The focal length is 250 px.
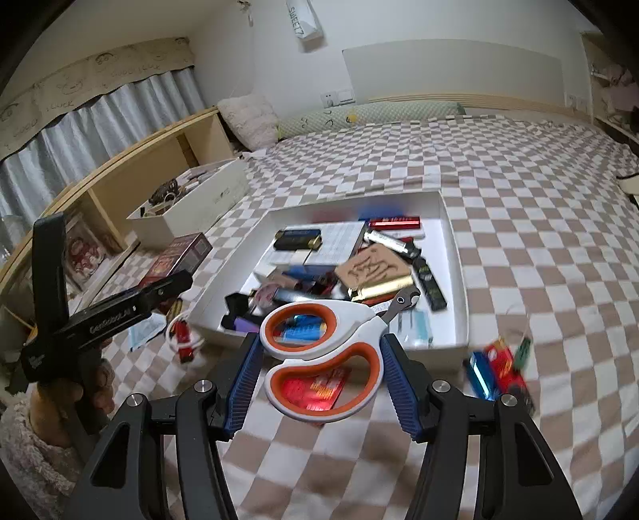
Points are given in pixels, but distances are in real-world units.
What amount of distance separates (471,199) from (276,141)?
1014 millimetres

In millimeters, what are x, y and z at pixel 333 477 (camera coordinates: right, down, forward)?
(9, 160, 146)

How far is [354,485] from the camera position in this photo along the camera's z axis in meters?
0.137

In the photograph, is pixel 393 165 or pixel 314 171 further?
pixel 314 171

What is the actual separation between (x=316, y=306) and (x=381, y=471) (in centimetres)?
14.3

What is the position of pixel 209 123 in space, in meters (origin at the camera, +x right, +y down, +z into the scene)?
(-0.531, -0.717, 0.915)

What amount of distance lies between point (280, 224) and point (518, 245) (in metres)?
0.409

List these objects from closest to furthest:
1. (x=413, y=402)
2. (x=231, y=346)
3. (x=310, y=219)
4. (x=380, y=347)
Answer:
(x=413, y=402) < (x=380, y=347) < (x=231, y=346) < (x=310, y=219)

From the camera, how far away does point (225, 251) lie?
0.479m

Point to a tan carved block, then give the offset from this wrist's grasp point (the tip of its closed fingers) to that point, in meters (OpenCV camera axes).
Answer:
(374, 270), offset (0.059, -0.042, 0.152)

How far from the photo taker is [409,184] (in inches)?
17.81

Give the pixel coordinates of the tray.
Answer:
(453, 260)

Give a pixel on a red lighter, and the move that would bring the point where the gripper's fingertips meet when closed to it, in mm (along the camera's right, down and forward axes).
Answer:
(184, 336), offset (-201, 52, 180)

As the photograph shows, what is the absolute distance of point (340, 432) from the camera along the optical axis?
0.178 metres

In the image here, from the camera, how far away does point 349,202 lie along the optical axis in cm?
39.5

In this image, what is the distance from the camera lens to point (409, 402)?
0.071 meters

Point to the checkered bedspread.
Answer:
[539, 248]

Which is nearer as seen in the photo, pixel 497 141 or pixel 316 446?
pixel 316 446

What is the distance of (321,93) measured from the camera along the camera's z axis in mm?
1007

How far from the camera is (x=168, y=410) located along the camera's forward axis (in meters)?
0.063

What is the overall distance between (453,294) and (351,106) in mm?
1093
